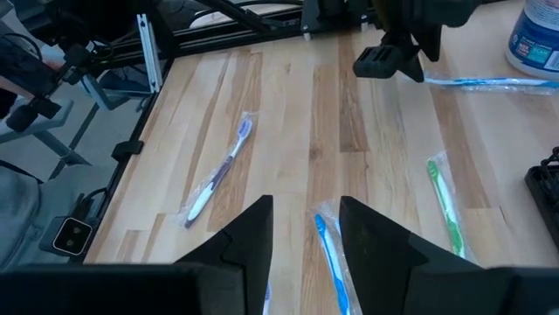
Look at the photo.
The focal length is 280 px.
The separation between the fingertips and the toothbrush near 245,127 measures 0.35 m.
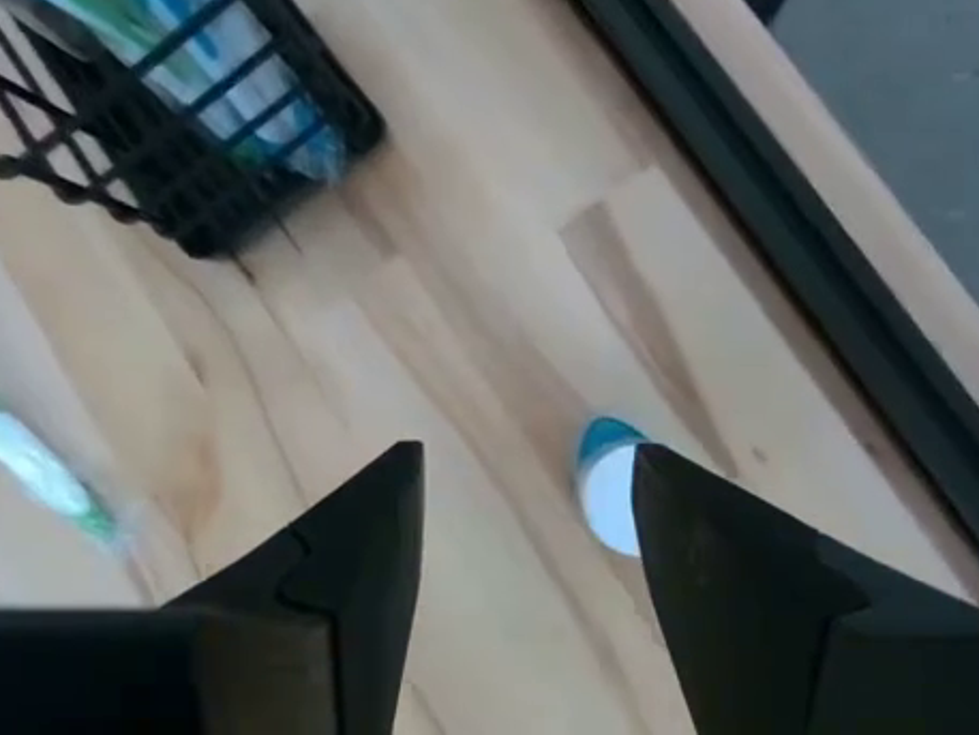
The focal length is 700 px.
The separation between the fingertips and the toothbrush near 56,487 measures 0.22 m.
